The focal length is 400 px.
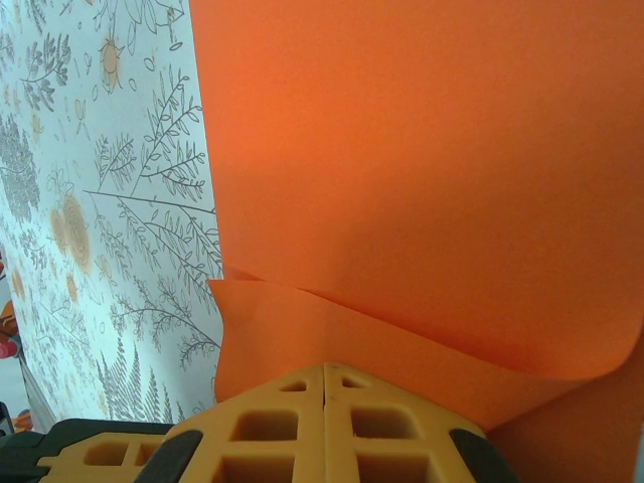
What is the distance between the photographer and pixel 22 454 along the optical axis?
10.3 centimetres

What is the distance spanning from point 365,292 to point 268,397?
0.028m

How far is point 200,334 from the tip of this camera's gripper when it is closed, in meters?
0.064

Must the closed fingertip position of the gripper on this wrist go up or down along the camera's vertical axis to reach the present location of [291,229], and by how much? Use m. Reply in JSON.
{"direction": "up", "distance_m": 0.037}

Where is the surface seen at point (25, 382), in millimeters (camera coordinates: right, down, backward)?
(-447, 214, -590)

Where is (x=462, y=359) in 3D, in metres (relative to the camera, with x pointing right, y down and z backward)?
(0.024, 0.020, -0.067)

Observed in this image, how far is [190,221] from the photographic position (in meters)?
0.128

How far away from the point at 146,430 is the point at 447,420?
9.7cm

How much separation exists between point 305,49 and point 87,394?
12.64 inches

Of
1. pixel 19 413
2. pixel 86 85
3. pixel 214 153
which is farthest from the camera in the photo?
pixel 19 413

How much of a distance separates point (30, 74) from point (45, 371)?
334 mm

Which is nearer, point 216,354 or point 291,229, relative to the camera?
point 291,229

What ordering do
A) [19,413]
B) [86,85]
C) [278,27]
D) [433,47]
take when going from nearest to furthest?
1. [433,47]
2. [278,27]
3. [86,85]
4. [19,413]

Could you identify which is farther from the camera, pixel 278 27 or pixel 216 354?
pixel 216 354

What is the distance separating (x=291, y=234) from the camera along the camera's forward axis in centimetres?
9.2

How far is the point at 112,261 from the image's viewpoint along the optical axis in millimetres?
193

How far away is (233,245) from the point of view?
11.1 centimetres

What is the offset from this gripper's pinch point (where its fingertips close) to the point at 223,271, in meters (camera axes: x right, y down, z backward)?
(-0.030, -0.025, -0.025)

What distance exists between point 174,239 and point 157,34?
0.066 m

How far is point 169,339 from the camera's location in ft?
0.529

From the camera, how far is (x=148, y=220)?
15.2 cm

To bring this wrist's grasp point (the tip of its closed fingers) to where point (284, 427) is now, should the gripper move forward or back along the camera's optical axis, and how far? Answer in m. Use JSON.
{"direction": "back", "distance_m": 0.021}

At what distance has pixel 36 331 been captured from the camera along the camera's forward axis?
41.5 cm

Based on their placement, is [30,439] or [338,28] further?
[30,439]

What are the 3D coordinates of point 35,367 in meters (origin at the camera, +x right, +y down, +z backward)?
(-0.352, 0.155, -0.481)

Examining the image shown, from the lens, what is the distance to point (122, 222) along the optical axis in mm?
173
